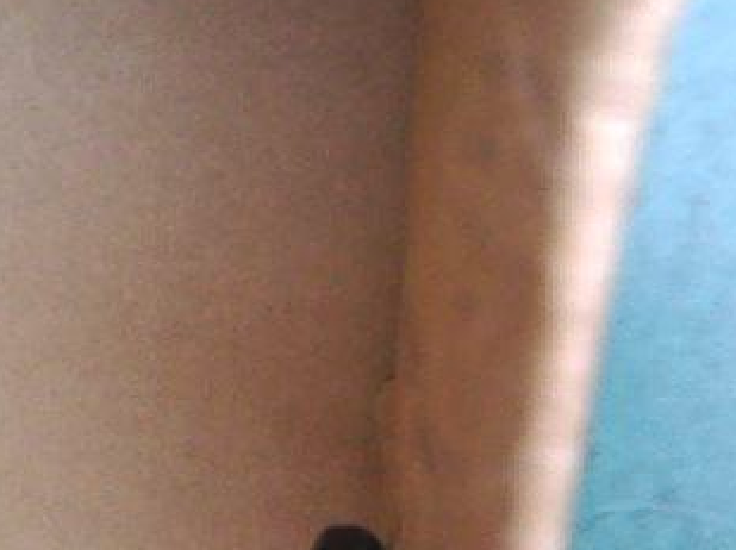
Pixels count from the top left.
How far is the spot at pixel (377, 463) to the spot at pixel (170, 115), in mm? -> 55 millimeters
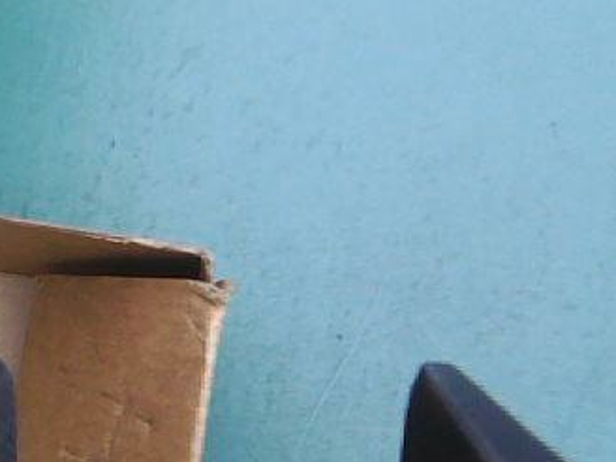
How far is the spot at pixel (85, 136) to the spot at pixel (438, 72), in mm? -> 139 millimeters
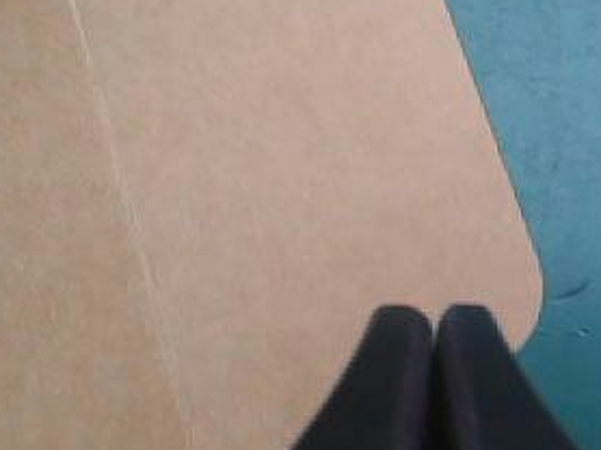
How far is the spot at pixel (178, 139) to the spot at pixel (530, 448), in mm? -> 214 millimeters
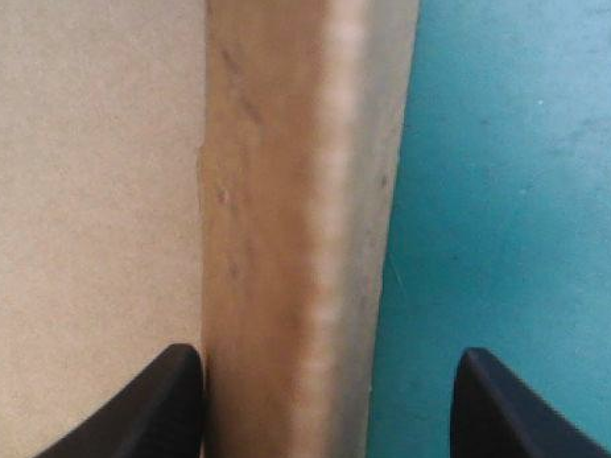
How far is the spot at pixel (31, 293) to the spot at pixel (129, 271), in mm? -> 31 millimeters
